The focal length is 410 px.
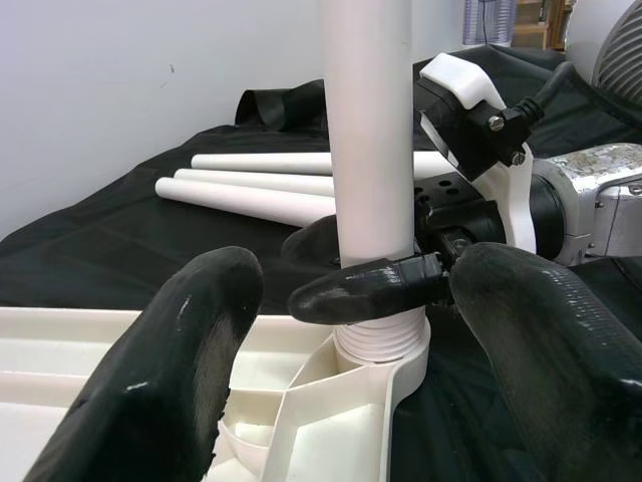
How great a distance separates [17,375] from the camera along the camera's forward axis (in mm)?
265

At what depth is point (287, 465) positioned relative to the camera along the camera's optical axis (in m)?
0.199

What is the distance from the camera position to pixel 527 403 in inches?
2.89

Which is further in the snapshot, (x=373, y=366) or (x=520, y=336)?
(x=373, y=366)

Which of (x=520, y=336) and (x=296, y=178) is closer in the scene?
(x=520, y=336)

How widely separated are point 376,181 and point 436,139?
3.2 cm

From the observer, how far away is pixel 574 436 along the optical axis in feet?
0.204

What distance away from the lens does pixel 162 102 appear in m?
0.662

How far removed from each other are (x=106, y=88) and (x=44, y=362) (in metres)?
0.445

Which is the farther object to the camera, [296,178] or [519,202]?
[296,178]

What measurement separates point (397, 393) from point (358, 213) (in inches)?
4.16

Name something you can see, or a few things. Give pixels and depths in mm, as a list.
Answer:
- leg [370,121]: 165 mm
- socket [411,368]: 225 mm

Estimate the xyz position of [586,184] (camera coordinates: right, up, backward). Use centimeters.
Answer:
(12.5, 2.7, -19.3)

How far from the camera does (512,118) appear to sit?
0.507ft

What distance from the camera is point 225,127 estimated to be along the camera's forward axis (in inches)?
27.64

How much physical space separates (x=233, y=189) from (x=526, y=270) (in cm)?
37.8

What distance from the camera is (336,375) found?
0.237 meters

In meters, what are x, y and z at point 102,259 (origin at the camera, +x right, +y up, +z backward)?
(-0.227, -0.019, -0.413)
